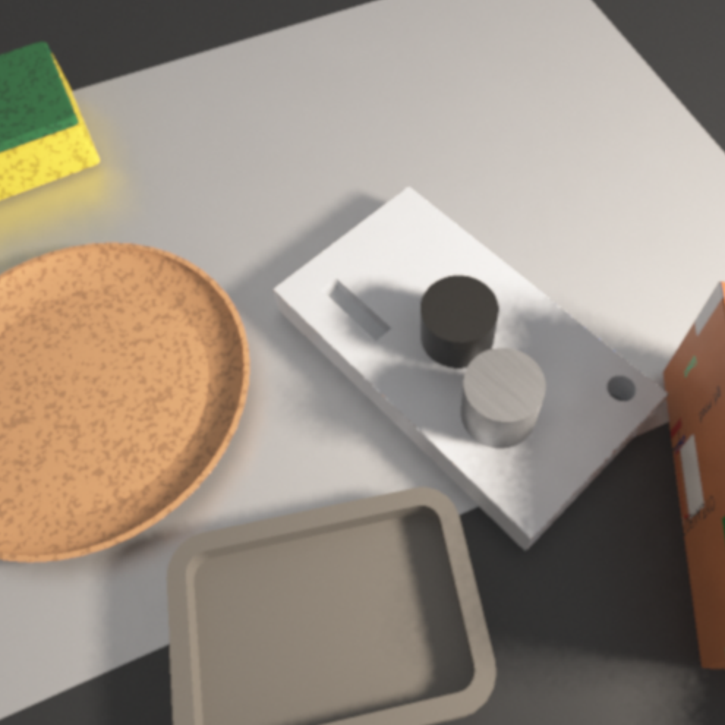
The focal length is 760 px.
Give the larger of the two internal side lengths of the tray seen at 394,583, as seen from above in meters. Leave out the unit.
0.097

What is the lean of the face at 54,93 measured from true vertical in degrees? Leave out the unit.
89

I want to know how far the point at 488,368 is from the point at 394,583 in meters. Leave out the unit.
0.090

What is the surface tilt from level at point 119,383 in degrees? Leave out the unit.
0

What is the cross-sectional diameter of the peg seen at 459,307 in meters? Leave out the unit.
0.032

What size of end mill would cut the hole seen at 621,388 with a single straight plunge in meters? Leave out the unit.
0.012

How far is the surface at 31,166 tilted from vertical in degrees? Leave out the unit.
0

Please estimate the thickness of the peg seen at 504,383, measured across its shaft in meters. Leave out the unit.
0.031

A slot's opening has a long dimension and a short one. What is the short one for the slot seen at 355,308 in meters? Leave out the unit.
0.009

